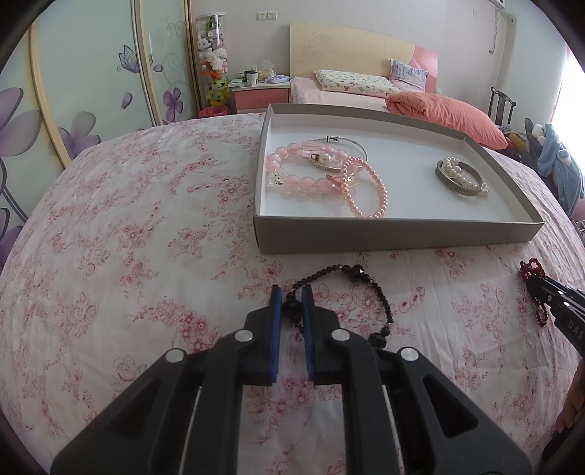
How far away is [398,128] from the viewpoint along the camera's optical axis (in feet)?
0.88

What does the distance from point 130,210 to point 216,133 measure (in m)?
0.16

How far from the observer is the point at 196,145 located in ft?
0.81

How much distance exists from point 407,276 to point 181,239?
163mm

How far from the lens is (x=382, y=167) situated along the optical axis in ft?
0.70

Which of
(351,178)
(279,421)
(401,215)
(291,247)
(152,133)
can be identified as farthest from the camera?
(152,133)

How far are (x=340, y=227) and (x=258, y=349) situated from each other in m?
0.08

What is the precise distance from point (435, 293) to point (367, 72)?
2.20 meters

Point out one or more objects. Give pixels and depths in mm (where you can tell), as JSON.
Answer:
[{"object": "floral cloth", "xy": [146, 238], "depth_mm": 153}, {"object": "nightstand", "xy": [261, 91], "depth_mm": 1498}, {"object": "black bead bracelet", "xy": [353, 280]}, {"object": "orange pillow", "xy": [450, 113], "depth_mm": 812}, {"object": "grey tray", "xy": [399, 232], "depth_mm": 131}, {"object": "thin silver bangle", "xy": [347, 141]}]

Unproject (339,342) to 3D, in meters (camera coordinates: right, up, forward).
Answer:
(0.016, -0.036, 0.070)

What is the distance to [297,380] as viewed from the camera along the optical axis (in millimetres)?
98

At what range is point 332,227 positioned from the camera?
125 mm

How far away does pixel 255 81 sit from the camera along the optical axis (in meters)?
1.49

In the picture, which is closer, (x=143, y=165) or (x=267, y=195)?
(x=267, y=195)

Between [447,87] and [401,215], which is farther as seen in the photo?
[447,87]

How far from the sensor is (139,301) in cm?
11.9

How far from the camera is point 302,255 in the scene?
14.6 centimetres

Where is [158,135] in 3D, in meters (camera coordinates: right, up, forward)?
(-0.210, 0.163, 0.282)
